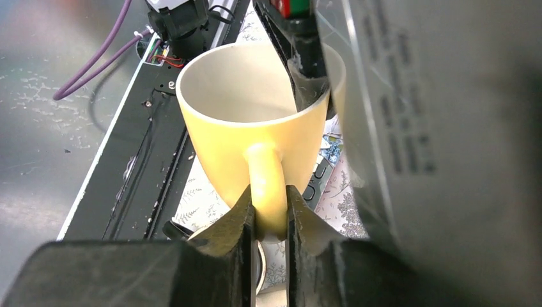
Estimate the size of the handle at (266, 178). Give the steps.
Physical size: about 4.1 cm
Opposite edges: (262, 145), (274, 240)
Size in the image = sqrt((274 - 262)^2 + (240 - 145)^2) = 96 px
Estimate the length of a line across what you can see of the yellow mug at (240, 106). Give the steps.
Physical size: about 9.8 cm
Opposite edges: (195, 57), (308, 181)
Size in the image = sqrt((308 - 195)^2 + (181 - 57)^2) = 168 px
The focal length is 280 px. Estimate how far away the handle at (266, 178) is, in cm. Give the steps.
Distance from the camera = focal length * physical size / size in the image = 280 * 4.1 / 96 = 12.0 cm
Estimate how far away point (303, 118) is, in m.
0.12
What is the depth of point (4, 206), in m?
0.43
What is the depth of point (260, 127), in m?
0.12
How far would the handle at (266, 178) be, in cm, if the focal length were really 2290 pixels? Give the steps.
Distance from the camera = focal length * physical size / size in the image = 2290 * 4.1 / 96 = 97.8 cm
